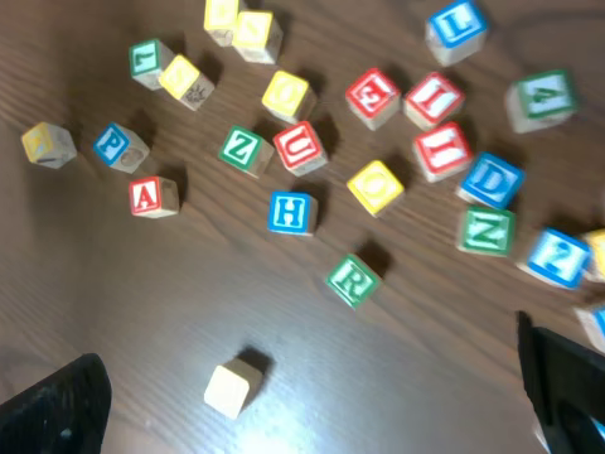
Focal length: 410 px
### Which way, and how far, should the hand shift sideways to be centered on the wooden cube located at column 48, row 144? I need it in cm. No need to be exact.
24 cm to the left.

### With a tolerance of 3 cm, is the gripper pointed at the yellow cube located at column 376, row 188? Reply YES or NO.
NO.

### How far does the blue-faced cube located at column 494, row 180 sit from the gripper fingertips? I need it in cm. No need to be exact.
23 cm.

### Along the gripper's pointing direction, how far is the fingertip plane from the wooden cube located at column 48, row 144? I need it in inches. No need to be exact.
12 in.

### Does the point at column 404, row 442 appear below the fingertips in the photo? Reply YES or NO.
YES.

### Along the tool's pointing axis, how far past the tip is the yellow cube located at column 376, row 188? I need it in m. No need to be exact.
0.21 m.

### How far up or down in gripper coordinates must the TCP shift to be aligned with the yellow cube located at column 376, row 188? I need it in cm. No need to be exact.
3 cm down.

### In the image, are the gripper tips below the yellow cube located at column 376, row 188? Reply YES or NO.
YES.

